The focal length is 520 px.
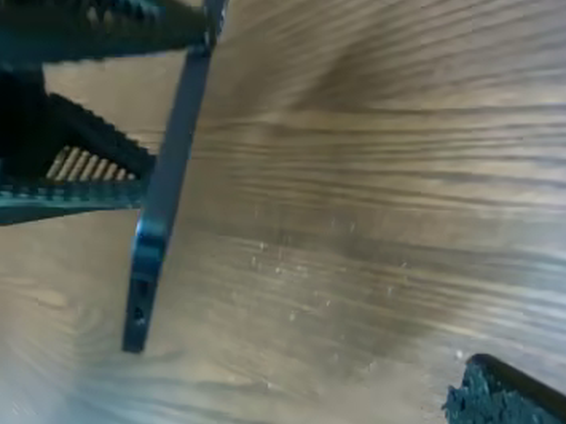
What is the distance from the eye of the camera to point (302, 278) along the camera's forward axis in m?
0.296

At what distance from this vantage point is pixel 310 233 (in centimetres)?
29.8

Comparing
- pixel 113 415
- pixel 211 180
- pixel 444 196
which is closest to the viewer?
pixel 444 196

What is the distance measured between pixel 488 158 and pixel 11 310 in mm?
544

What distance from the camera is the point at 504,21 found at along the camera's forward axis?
0.244m

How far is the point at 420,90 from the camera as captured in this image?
267mm

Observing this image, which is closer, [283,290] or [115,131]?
[115,131]

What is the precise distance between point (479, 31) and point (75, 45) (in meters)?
0.190

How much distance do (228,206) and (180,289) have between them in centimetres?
7.1

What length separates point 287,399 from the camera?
0.949 feet

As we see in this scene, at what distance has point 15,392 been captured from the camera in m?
0.531

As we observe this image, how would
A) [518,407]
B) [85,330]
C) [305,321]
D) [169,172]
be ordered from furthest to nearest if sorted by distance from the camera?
1. [85,330]
2. [305,321]
3. [169,172]
4. [518,407]

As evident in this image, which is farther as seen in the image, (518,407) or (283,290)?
(283,290)

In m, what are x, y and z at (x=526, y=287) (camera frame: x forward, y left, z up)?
(0.221, -0.096, -0.030)

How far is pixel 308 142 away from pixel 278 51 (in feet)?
0.244

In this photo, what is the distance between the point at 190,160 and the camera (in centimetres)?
38.6

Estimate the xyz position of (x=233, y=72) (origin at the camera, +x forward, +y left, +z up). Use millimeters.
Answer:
(369, 36, 101)

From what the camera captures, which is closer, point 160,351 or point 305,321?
point 305,321

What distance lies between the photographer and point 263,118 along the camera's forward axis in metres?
0.340

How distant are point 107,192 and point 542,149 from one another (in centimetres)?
18.0

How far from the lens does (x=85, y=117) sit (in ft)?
0.750

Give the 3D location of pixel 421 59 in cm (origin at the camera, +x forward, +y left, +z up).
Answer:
(26.9, -6.9, 7.7)
